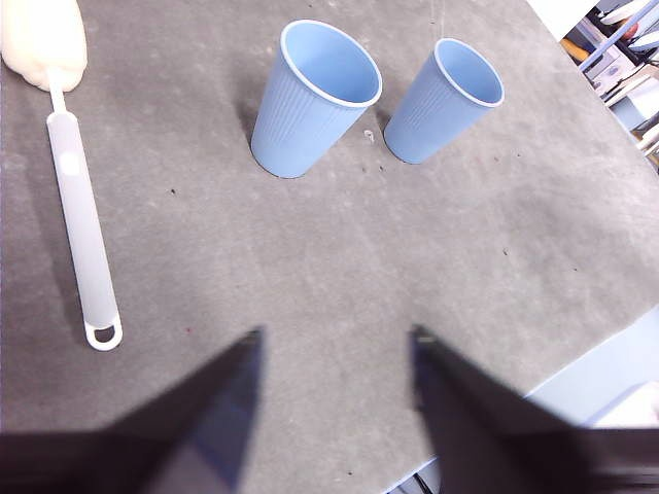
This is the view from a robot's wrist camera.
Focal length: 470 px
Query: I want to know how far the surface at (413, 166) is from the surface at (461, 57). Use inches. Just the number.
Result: 4.6
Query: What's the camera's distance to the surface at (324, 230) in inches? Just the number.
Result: 15.9
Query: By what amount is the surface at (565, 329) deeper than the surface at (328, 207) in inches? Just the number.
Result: 2.9
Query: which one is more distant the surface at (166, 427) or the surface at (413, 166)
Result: surface at (413, 166)
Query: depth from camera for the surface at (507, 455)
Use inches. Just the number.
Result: 3.0
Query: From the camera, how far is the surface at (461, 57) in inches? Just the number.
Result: 18.0
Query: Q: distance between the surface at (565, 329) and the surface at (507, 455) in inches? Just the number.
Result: 18.6
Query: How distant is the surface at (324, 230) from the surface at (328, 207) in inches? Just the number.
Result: 1.0
